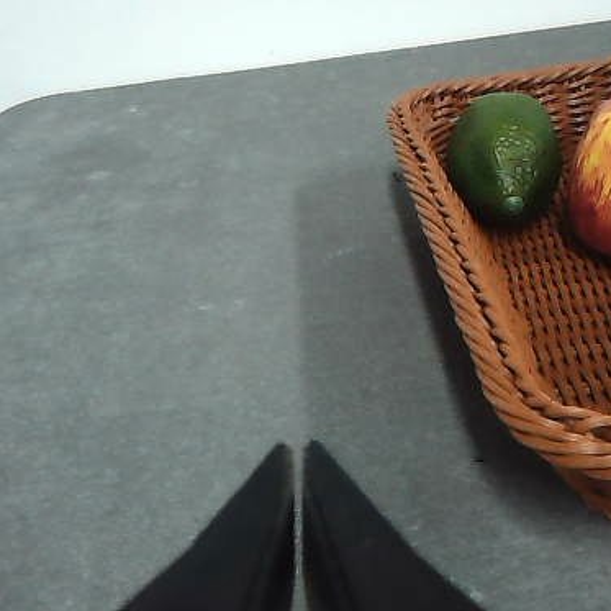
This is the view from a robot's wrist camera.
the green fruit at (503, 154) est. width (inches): 2.1
